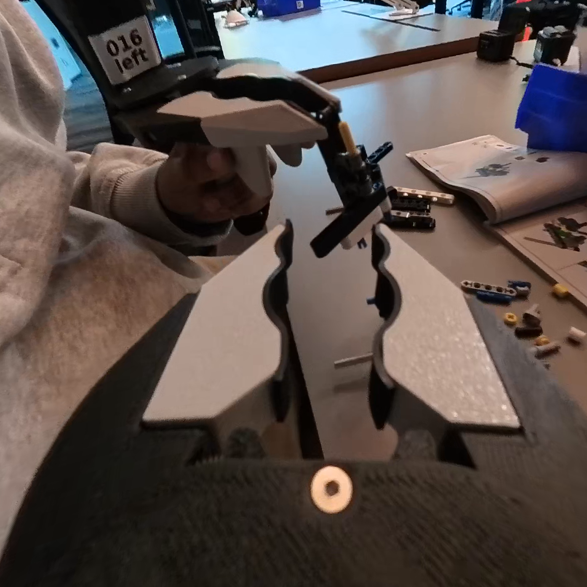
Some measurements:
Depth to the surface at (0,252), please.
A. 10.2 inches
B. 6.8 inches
B

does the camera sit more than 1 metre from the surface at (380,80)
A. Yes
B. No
B

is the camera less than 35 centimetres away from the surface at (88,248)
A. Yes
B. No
A

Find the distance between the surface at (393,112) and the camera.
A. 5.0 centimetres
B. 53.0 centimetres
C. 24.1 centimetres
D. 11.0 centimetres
B

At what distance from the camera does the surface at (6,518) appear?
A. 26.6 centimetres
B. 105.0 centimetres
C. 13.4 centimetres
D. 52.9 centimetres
C

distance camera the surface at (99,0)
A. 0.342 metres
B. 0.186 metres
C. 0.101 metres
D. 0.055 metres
B

